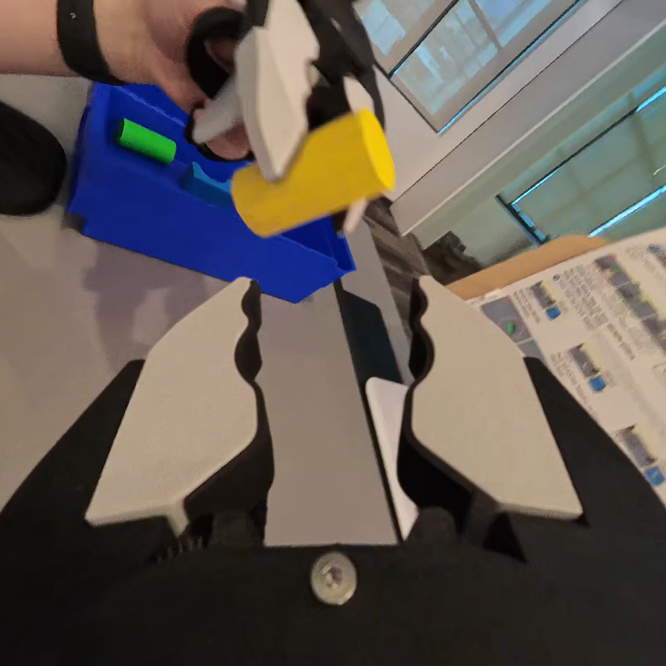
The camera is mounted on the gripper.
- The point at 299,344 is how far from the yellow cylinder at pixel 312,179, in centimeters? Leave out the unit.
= 37.2
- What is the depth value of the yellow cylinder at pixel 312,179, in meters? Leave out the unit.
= 0.140
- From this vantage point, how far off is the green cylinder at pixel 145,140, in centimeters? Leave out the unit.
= 44.7
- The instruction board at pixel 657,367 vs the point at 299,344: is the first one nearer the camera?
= yes
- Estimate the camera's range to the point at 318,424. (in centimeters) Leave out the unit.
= 45.8
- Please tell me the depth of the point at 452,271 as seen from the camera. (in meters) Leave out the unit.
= 4.153
